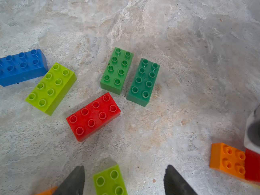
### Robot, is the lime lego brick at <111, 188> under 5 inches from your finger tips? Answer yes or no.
yes

